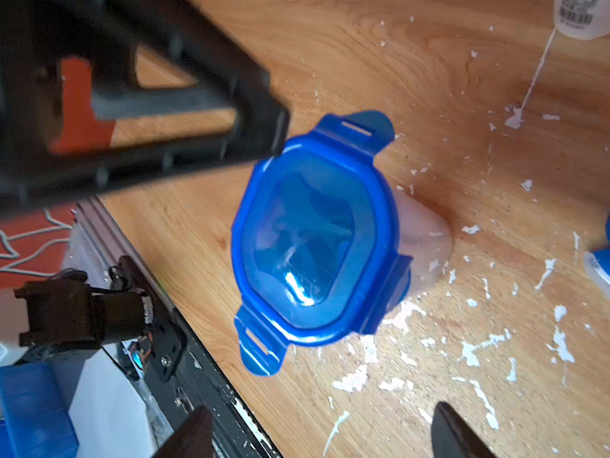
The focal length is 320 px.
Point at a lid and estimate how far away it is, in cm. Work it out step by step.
Location: (321, 271)
Edges: (302, 136), (330, 342)
Size in pixels = √((330 − 302)² + (342 − 136)²) = 208 px
True size ≈ 8.0 cm
Distance = focal length × true size ÷ size in pixels = 320 × 8.0 ÷ 208 = 12.3 cm
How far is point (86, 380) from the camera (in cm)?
55.9
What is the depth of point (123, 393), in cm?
48.6
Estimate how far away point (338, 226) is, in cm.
12.5
